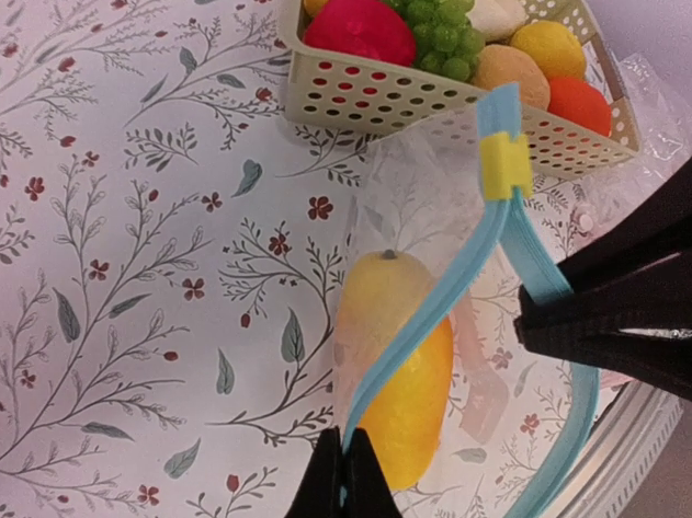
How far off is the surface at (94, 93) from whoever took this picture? 20.9 cm
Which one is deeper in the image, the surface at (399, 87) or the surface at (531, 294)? the surface at (399, 87)
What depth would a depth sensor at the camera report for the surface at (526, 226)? 8.0 cm
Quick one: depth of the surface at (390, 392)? 14.4 cm
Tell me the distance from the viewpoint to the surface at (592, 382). 10.1 cm
